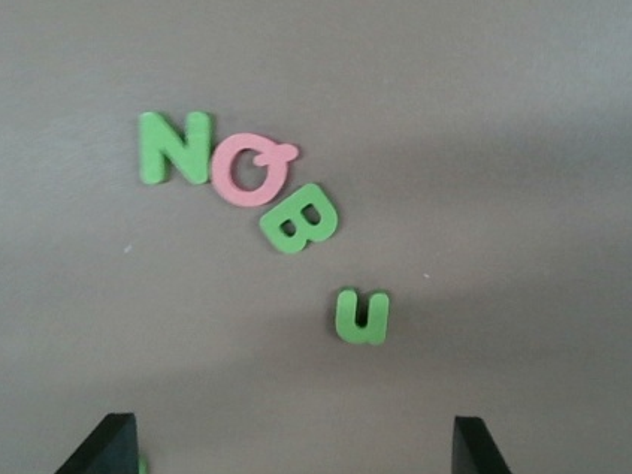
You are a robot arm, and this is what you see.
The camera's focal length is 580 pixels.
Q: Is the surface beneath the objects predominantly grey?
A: Yes, it is grey.
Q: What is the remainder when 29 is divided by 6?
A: The remainder is 5.
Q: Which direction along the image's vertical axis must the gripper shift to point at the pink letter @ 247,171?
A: up
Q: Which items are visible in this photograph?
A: Toy letters, gripper fingers, grey surface
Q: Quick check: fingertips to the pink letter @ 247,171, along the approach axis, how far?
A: 10.4 cm
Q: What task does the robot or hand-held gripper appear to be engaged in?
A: Arranging toy letters
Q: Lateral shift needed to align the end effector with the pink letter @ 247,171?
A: left: 2.7 cm
